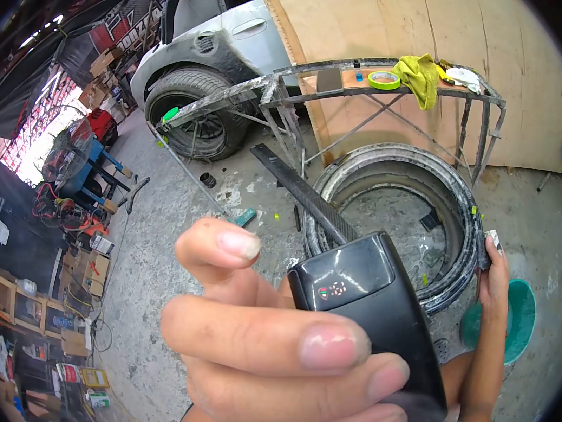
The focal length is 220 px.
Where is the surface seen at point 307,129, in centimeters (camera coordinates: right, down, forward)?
(16.6, -50.5, 126.7)

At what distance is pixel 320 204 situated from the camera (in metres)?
0.722

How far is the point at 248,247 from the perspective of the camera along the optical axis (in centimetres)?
6.3

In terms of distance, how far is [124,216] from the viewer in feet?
5.028

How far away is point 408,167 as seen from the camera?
2.793 ft

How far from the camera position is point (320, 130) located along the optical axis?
3.009 feet

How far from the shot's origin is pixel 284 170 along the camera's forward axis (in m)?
0.825

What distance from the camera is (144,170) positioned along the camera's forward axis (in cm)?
177.4

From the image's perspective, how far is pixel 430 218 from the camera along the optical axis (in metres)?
0.771

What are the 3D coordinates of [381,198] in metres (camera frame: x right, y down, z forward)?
(0.459, -0.059, 0.916)

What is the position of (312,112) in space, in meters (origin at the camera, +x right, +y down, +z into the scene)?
(0.137, -0.426, 0.860)

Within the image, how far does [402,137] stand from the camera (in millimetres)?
834
